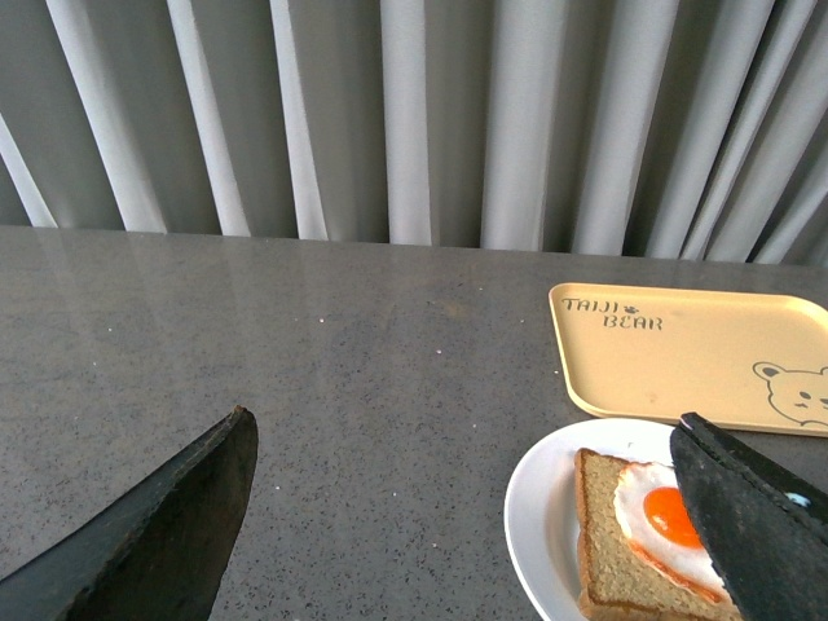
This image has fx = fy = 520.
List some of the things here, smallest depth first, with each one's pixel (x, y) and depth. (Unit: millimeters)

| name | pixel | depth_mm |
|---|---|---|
| bread slice | [617, 585] | 277 |
| white plate | [541, 527] | 327 |
| yellow tray | [739, 361] | 500 |
| gray curtain | [694, 130] | 600 |

